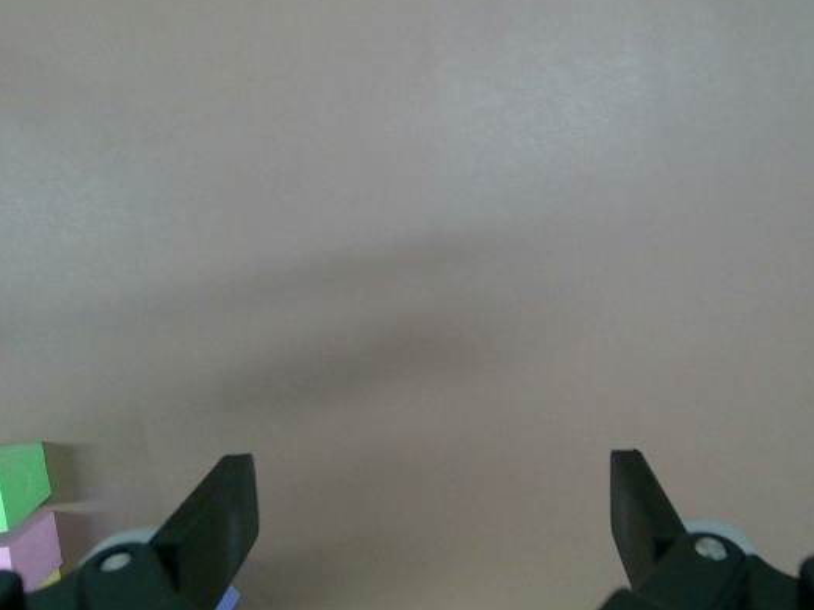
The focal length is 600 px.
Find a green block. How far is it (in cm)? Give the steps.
Position in the image: (13, 487)
Edge pixels: (12, 445), (12, 528)
Size in the image = 528 - 445 = 83 px
Physical size ≈ 8.2 cm
Depth = focal length · physical size / size in the image = 600 · 8.2 / 83 = 59.3 cm
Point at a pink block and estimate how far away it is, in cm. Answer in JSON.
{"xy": [27, 550], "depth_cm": 58.4}
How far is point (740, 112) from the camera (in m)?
0.582
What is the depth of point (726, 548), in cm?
10.3
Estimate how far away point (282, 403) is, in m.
0.616
